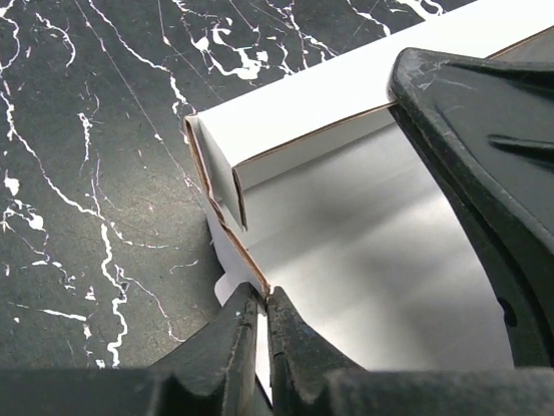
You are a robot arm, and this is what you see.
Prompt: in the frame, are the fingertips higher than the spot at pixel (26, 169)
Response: No

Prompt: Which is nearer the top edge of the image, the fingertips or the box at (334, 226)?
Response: The box at (334, 226)

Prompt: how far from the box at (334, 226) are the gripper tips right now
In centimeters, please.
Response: Around 6.7cm

